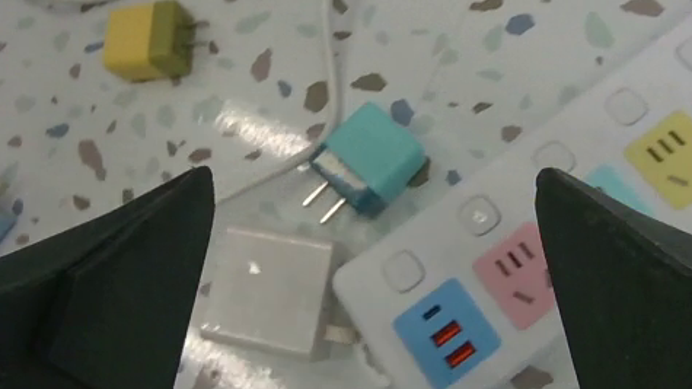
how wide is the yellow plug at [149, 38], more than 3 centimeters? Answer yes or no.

yes

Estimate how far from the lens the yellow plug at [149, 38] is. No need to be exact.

32 centimeters

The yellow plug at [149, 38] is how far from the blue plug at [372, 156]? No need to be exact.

15 centimeters

